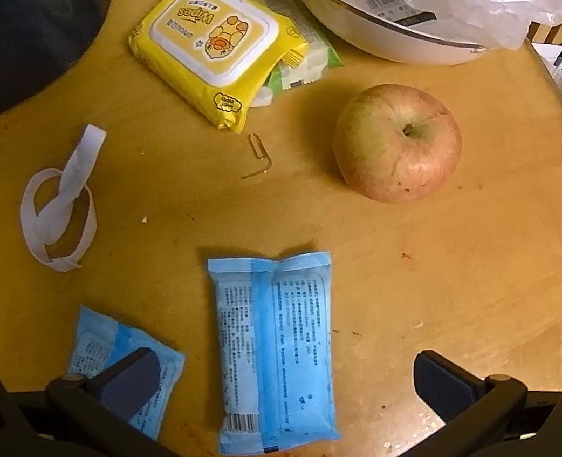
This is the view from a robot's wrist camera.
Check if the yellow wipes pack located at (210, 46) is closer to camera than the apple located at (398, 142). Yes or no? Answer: No
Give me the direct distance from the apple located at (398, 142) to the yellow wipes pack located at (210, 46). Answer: 14 cm
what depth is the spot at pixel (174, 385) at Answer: 24 cm
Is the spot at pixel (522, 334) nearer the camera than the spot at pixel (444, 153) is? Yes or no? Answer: No
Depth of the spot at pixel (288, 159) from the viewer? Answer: 28 cm
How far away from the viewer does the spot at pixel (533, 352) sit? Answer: 25 cm
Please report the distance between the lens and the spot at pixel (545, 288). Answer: 26 cm
